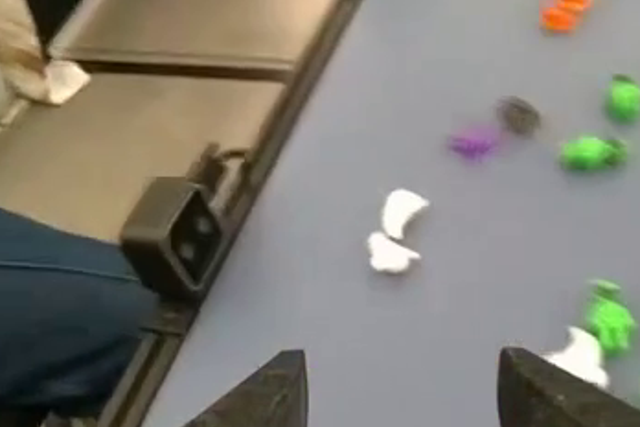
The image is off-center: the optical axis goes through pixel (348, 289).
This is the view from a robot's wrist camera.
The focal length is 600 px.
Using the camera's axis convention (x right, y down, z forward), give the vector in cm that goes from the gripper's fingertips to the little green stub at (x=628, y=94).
(16.0, -13.2, 24.8)
